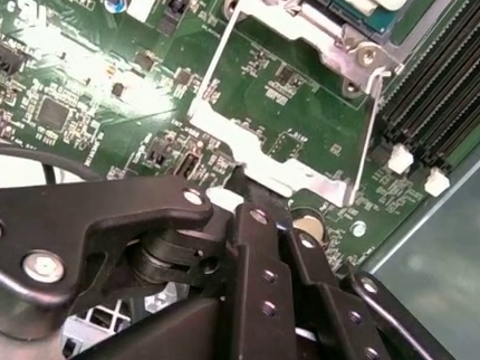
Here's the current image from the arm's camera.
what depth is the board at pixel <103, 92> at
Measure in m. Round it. Roughly 0.18 m.
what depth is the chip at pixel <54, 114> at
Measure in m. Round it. Roughly 0.19 m.
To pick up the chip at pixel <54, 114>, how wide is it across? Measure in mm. Roughly 11 mm.
